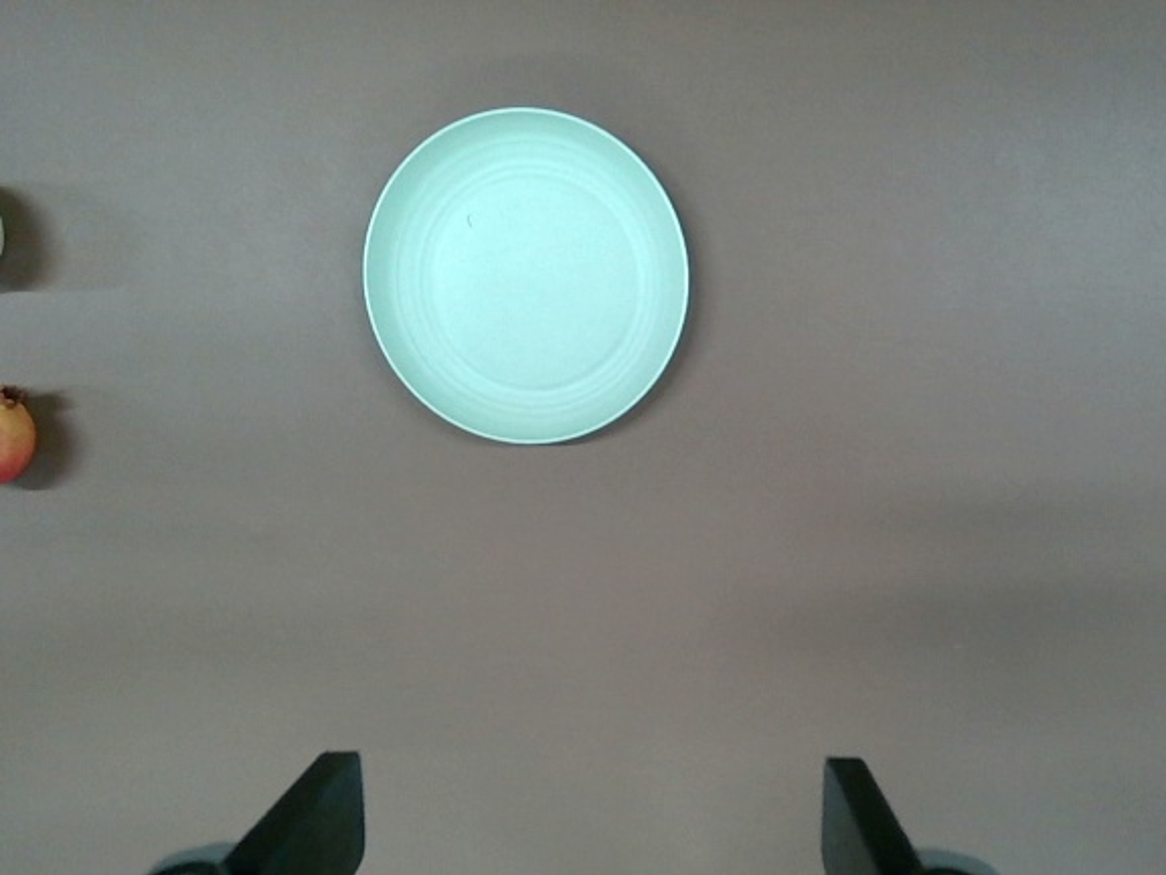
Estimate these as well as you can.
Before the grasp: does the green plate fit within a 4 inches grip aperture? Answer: No
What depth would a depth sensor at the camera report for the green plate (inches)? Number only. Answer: 22
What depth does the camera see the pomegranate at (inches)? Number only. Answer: 22
